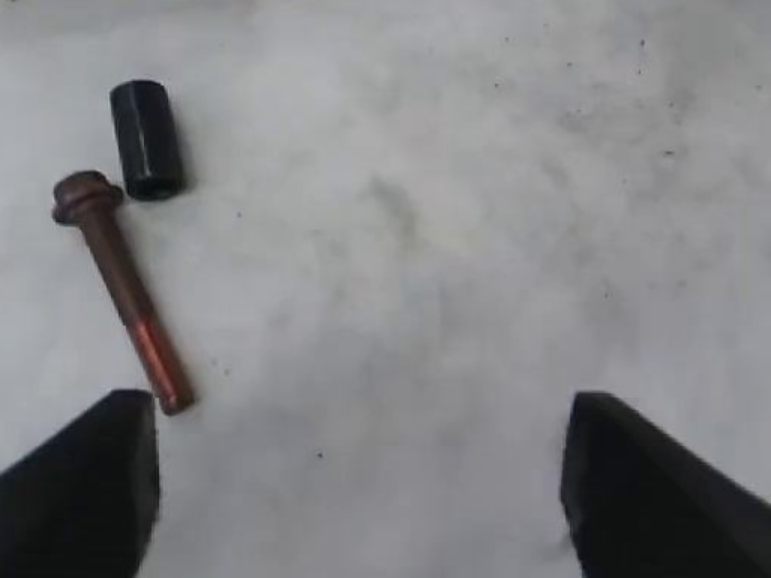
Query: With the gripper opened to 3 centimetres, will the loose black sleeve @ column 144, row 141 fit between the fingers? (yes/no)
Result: yes
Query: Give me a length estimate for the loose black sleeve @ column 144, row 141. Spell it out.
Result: four centimetres
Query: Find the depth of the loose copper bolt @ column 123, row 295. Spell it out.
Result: twenty centimetres
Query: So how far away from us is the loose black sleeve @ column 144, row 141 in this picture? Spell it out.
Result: twenty-two centimetres
